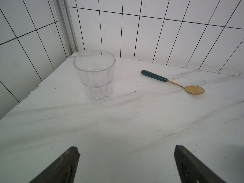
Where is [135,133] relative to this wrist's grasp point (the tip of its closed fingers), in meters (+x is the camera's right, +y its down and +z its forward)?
(0.027, 0.027, 0.107)

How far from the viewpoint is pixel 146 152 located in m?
0.180

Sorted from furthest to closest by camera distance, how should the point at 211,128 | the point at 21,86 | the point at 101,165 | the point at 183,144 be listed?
the point at 21,86
the point at 211,128
the point at 183,144
the point at 101,165

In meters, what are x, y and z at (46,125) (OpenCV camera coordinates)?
(-0.148, 0.062, 0.202)

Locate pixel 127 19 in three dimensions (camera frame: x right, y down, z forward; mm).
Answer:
(19, -230, 353)

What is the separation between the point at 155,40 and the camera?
37.5 centimetres

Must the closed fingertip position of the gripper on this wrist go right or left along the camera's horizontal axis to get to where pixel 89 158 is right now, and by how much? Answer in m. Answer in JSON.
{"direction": "left", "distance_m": 0.055}

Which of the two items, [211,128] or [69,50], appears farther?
[69,50]

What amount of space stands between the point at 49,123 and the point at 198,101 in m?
0.358

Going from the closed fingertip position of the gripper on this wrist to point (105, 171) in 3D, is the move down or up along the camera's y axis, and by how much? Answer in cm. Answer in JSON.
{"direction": "down", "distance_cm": 6.5}

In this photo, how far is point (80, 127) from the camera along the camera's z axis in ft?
0.667

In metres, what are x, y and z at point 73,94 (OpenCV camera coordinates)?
(-0.121, 0.009, 0.261)

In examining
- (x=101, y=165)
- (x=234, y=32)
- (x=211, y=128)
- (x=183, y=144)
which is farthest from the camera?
(x=234, y=32)

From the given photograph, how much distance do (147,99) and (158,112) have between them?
1.60 inches

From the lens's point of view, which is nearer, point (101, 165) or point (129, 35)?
point (101, 165)

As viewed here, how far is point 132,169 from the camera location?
162mm

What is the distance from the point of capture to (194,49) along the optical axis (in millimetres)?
371

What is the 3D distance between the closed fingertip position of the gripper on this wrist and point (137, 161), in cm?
9.8

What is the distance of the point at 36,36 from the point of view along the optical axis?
0.298m

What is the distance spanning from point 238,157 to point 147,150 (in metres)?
0.167

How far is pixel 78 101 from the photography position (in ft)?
0.807

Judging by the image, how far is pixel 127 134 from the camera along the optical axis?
200mm

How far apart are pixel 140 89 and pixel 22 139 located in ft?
0.869

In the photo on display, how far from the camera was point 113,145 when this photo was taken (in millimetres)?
184

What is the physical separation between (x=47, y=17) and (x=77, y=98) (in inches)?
10.78

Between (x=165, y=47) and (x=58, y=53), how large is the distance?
397mm

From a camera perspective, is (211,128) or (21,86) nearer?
(211,128)
